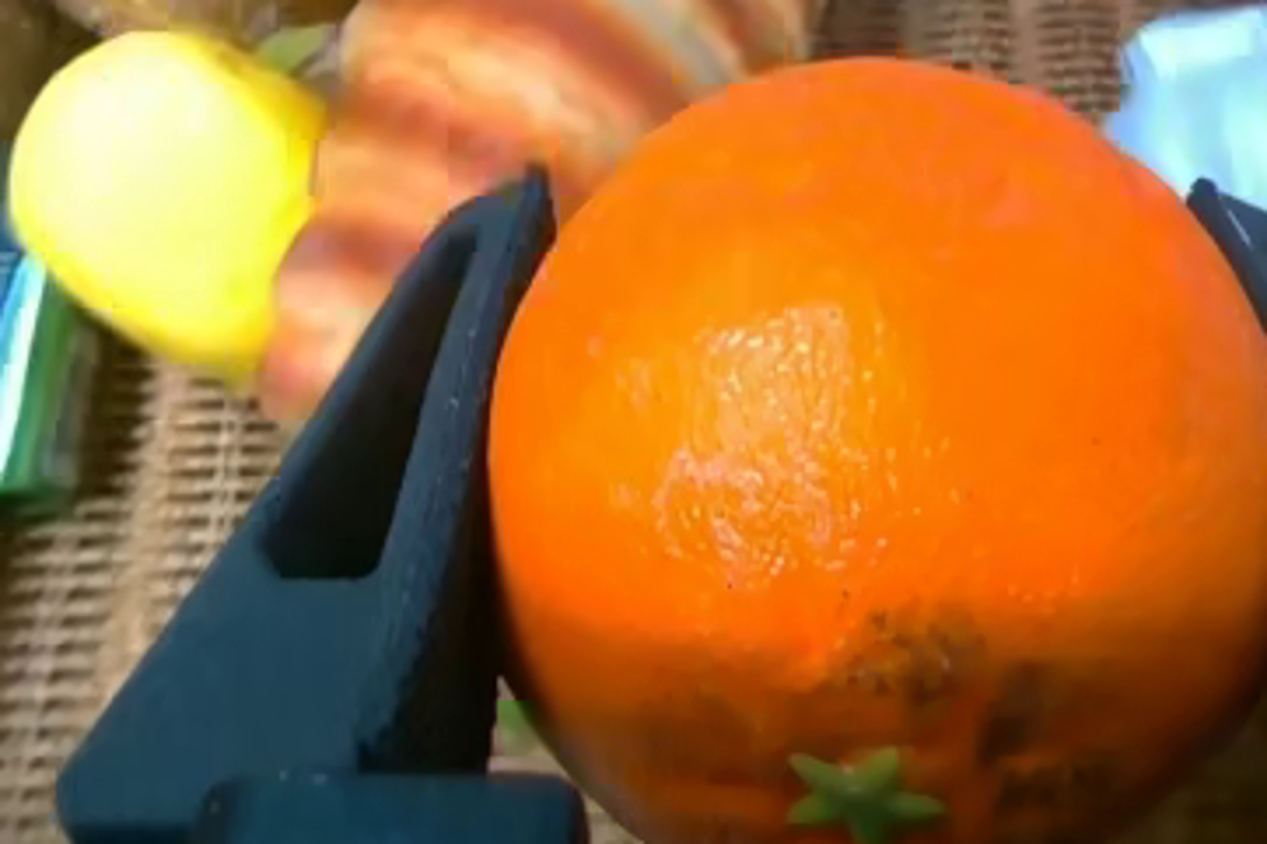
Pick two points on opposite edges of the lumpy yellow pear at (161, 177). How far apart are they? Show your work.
Physical size ≈ 5.6 cm
Edges: (112, 326), (207, 40)
Size in pixels = √((207 - 112)² + (326 - 40)²) = 301 px
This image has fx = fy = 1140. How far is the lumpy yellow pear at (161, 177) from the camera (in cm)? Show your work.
Depth = focal length × physical size / size in pixels = 1140 × 5.6 / 301 = 21.2 cm
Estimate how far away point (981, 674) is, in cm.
8.0
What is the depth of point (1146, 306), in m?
0.089
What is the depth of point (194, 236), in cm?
20.3
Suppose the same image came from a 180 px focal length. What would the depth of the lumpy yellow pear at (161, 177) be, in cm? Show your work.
Depth = focal length × physical size / size in pixels = 180 × 5.6 / 301 = 3.3 cm
